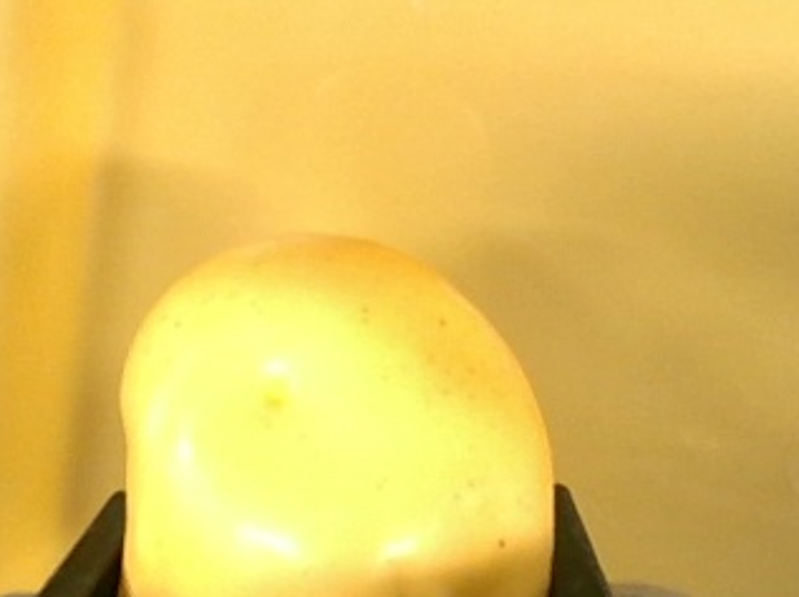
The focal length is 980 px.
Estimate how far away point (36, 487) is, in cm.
21.9
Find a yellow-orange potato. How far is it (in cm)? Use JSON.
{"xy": [333, 474], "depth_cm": 11.9}
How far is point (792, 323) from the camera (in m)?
0.210
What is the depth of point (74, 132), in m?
0.195
